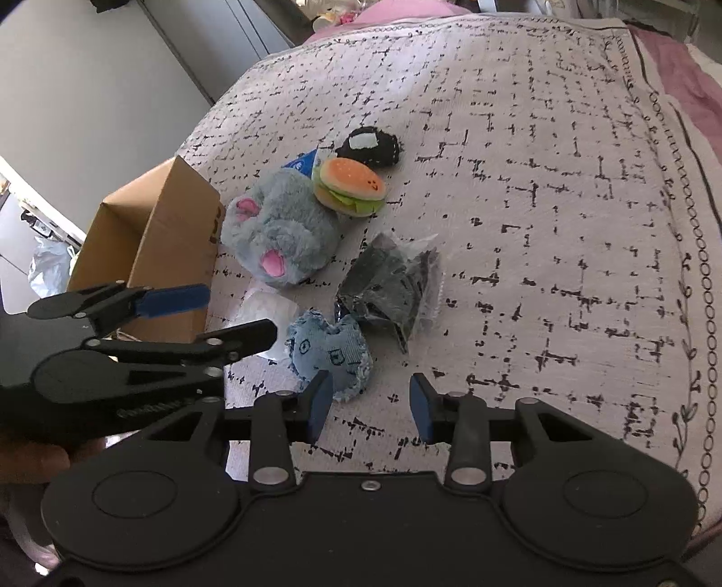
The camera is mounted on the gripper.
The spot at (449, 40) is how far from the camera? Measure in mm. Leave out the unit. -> 380
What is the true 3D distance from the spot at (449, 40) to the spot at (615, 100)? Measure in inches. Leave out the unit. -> 10.3
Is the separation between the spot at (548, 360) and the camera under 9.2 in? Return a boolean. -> True
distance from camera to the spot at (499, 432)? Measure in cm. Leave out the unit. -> 8.1
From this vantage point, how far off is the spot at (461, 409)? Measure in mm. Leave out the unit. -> 85
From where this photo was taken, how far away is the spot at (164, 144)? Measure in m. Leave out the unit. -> 1.272
